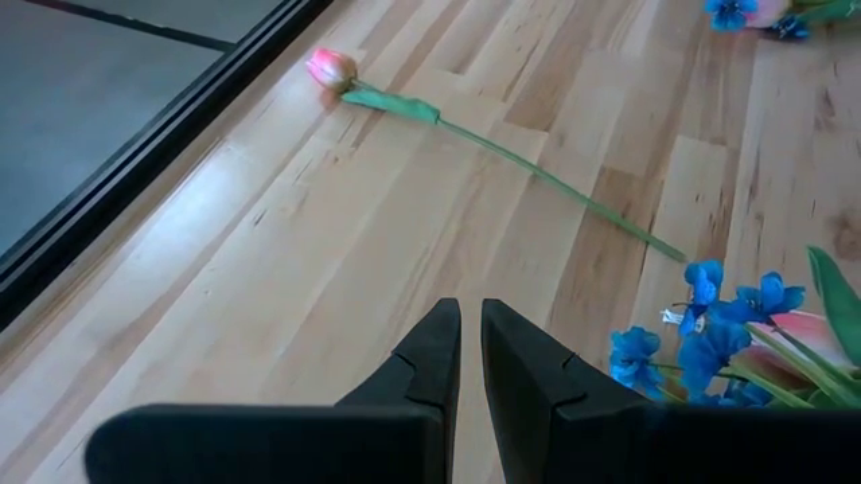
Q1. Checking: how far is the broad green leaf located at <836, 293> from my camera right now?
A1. It's 188 mm away.

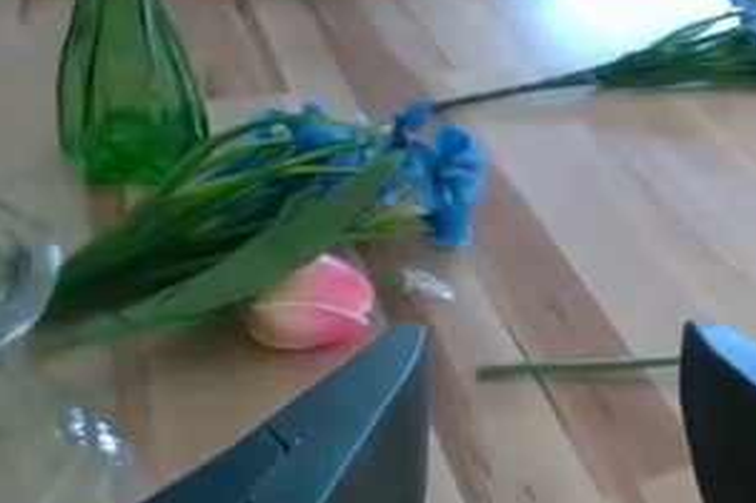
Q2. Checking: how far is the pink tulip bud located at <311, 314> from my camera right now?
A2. It's 285 mm away.

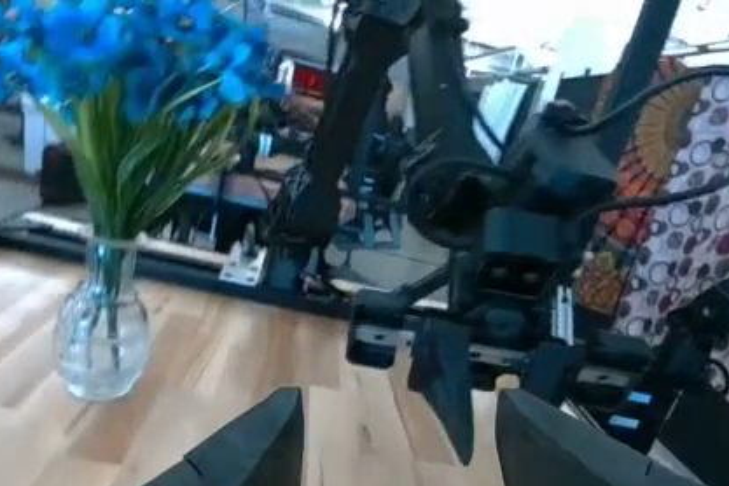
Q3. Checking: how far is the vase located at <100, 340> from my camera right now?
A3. It's 426 mm away.

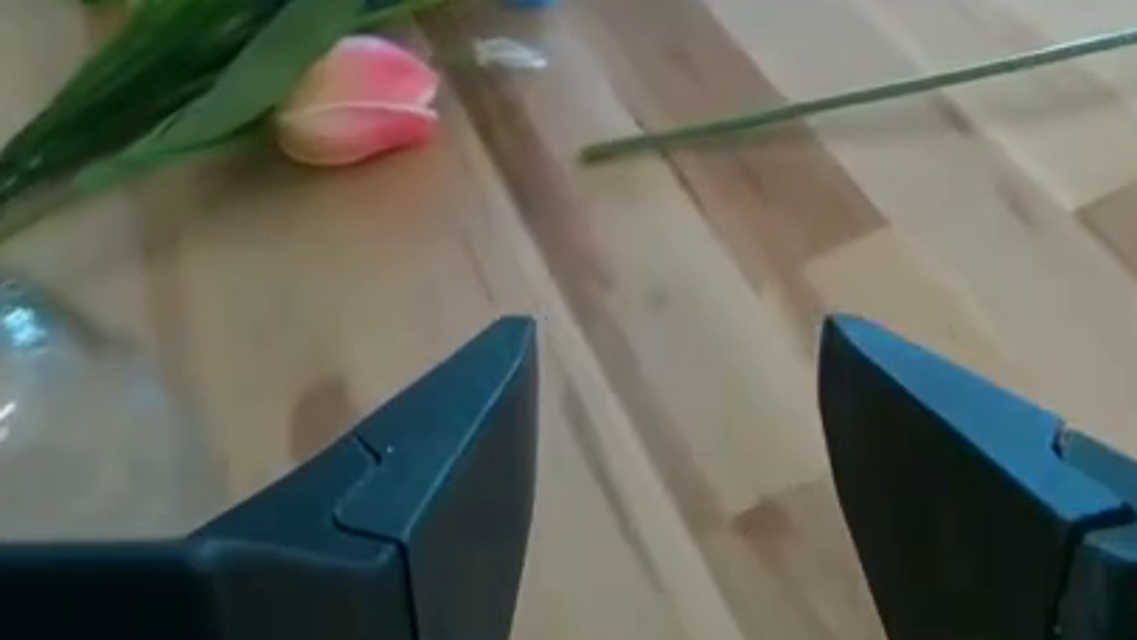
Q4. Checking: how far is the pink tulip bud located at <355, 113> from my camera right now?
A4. It's 249 mm away.

